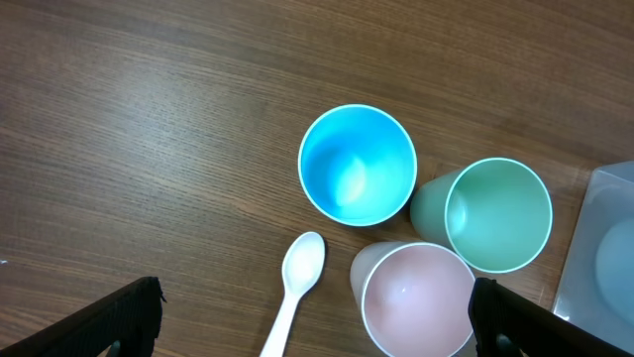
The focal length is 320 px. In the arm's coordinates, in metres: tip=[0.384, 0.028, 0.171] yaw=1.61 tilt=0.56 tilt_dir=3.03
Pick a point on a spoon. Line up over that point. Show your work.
Spoon: pixel (302, 266)
Spot straight below the gripper: (295, 239)
Gap right in the picture ≈ 0.007 m
Gap up in the picture ≈ -0.022 m
Picture right, in the arm's axes = (cos(yaw), sin(yaw)) = (cos(1.61), sin(1.61)) = (-0.039, 0.999)
Picture up, in the arm's axes = (-sin(yaw), cos(yaw)) = (-0.999, -0.039)
Move = gap right · picture right + gap up · picture up = 0.007 · (-0.039, 0.999) + (-0.022) · (-0.999, -0.039) = (0.022, 0.008) m
Target = tip + move = (0.384, 0.028) + (0.022, 0.008) = (0.406, 0.036) m
Length of the move = √(0.022² + 0.008²) = 0.023 m
Lined up before moving (within 0.02 m)? 0.023 ≥ 0.02, so no
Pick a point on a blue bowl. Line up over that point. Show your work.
Blue bowl: pixel (358, 154)
Spot straight below the gripper: (295, 239)
Gap right in the picture ≈ 0.053 m
Gap up in the picture ≈ 0.074 m
Picture right, in the arm's axes = (cos(yaw), sin(yaw)) = (cos(1.61), sin(1.61)) = (-0.039, 0.999)
Picture up, in the arm's axes = (-sin(yaw), cos(yaw)) = (-0.999, -0.039)
Move = gap right · picture right + gap up · picture up = 0.053 · (-0.039, 0.999) + 0.074 · (-0.999, -0.039) = (-0.076, 0.050) m
Target = tip + move = (0.384, 0.028) + (-0.076, 0.050) = (0.308, 0.078) m
Length of the move = √((-0.076)² + 0.050²) = 0.091 m
Lined up before moving (within 0.02 m)? 0.091 ≥ 0.02, so no
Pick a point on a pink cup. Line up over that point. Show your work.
Pink cup: pixel (412, 279)
Spot straight below the gripper: (295, 239)
Gap right in the picture ≈ 0.093 m
Gap up in the picture ≈ -0.029 m
Picture right, in the arm's axes = (cos(yaw), sin(yaw)) = (cos(1.61), sin(1.61)) = (-0.039, 0.999)
Picture up, in the arm's axes = (-sin(yaw), cos(yaw)) = (-0.999, -0.039)
Move = gap right · picture right + gap up · picture up = 0.093 · (-0.039, 0.999) + (-0.029) · (-0.999, -0.039) = (0.025, 0.094) m
Target = tip + move = (0.384, 0.028) + (0.025, 0.094) = (0.409, 0.122) m
Length of the move = √(0.025² + 0.094²) = 0.097 m
Lined up before moving (within 0.02 m)? 0.097 ≥ 0.02, so no
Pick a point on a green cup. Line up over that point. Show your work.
Green cup: pixel (482, 207)
Spot straight below the gripper: (295, 239)
Gap right in the picture ≈ 0.159 m
Gap up in the picture ≈ 0.029 m
Picture right, in the arm's axes = (cos(yaw), sin(yaw)) = (cos(1.61), sin(1.61)) = (-0.039, 0.999)
Picture up, in the arm's axes = (-sin(yaw), cos(yaw)) = (-0.999, -0.039)
Move = gap right · picture right + gap up · picture up = 0.159 · (-0.039, 0.999) + 0.029 · (-0.999, -0.039) = (-0.035, 0.158) m
Target = tip + move = (0.384, 0.028) + (-0.035, 0.158) = (0.349, 0.186) m
Length of the move = √((-0.035)² + 0.158²) = 0.162 m
Lined up before moving (within 0.02 m)? 0.162 ≥ 0.02, so no
